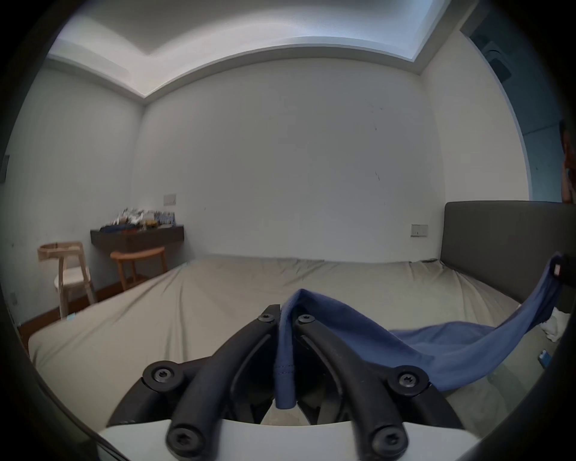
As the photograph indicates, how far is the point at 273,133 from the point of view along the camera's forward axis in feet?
3.83

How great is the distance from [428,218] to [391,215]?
1.198ft

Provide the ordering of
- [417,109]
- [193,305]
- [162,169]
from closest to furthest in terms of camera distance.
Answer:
[193,305], [417,109], [162,169]

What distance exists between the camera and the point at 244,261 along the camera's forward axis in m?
1.18

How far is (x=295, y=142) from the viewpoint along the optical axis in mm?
1156

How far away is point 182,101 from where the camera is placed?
122.9cm

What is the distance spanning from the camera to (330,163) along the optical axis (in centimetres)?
114.3

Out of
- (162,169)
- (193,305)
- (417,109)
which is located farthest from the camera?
(162,169)

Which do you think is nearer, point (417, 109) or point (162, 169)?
point (417, 109)

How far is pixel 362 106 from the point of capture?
104.7 centimetres

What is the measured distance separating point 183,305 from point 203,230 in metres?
0.89

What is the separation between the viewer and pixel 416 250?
1.11 metres

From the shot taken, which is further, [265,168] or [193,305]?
[265,168]

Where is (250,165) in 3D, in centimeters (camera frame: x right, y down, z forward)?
(-28.4, -50.3, 121.8)

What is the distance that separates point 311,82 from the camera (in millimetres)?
1072

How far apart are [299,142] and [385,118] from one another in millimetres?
744

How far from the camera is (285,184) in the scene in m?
1.20

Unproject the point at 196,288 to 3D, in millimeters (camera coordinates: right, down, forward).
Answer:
(-439, 273, 718)

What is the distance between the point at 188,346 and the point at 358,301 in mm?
645

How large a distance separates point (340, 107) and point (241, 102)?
2.723 ft

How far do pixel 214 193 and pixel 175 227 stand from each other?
465 millimetres

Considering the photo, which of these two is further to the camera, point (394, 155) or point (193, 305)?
point (394, 155)

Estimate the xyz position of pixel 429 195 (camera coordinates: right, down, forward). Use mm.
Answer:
(1134, -289, 1051)
